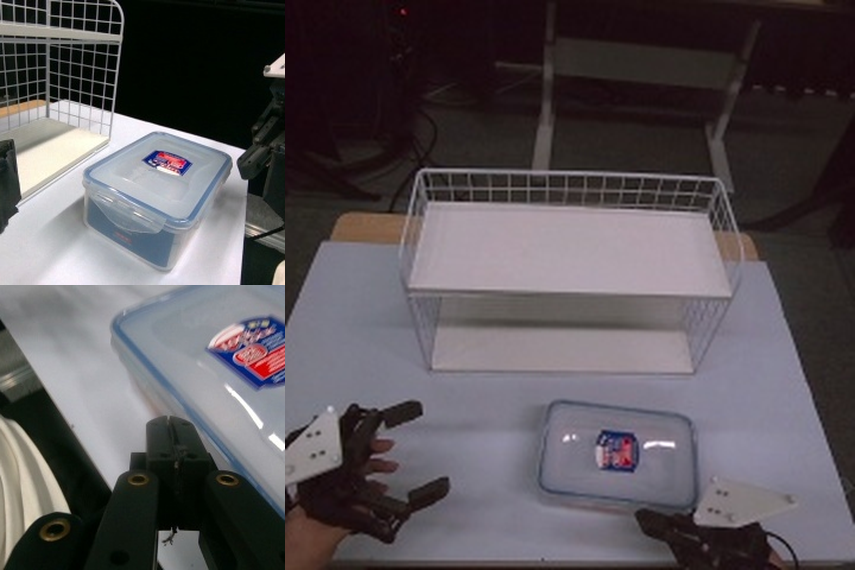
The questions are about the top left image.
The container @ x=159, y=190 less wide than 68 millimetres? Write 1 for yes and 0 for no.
0
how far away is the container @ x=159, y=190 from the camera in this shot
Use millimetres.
257 millimetres or so.
